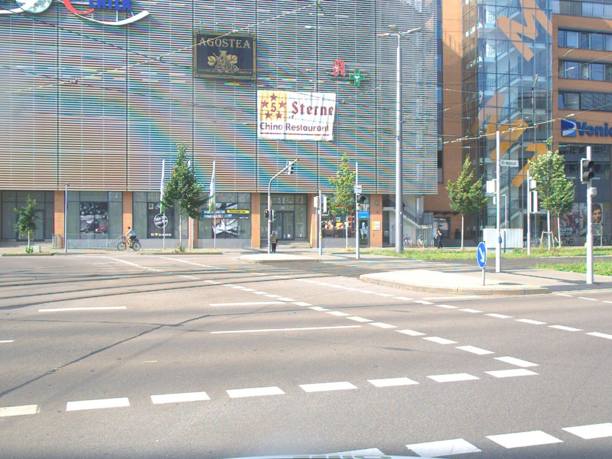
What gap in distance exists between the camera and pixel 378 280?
658 inches

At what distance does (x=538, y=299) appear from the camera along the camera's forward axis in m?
12.8

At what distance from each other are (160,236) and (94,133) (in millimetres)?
9647

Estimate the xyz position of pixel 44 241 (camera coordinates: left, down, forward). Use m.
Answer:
(21.70, 0.96, 51.39)

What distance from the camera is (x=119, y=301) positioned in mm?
11863

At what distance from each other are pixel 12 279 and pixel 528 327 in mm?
14970

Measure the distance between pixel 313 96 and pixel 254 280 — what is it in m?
39.3

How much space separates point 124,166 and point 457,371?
48080mm

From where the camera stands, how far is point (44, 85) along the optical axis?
4983cm

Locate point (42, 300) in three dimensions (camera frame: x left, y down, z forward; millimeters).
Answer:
(5183, 1335, 12162)

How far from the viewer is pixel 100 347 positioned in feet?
24.6

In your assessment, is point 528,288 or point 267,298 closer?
point 267,298

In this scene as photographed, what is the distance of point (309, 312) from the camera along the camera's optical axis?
10.8 metres

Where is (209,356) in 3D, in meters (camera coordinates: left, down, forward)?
(1.09, 1.37, 7.02)

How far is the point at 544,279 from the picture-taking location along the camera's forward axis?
55.3ft

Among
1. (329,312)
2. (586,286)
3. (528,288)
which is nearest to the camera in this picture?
(329,312)

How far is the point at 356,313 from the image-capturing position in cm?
1065

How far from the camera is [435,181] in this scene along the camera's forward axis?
56.2m

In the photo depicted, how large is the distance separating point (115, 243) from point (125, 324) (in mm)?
44125

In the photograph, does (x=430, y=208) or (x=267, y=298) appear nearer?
(x=267, y=298)

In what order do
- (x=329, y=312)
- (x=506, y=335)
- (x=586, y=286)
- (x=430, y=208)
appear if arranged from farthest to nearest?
1. (x=430, y=208)
2. (x=586, y=286)
3. (x=329, y=312)
4. (x=506, y=335)

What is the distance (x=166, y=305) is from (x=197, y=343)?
12.8ft
